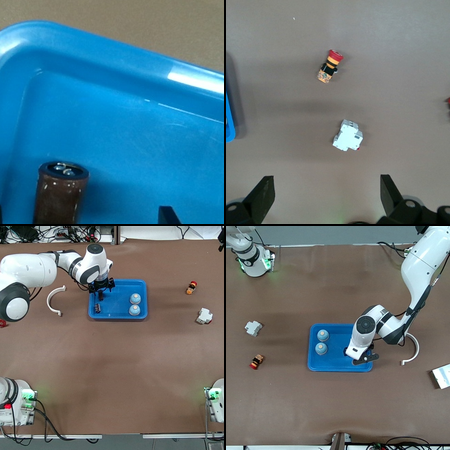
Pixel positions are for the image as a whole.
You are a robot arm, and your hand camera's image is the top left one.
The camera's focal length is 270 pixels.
The TCP must translate sideways to align with the dark brown capacitor at <57, 220>, by 0.011 m to the left.
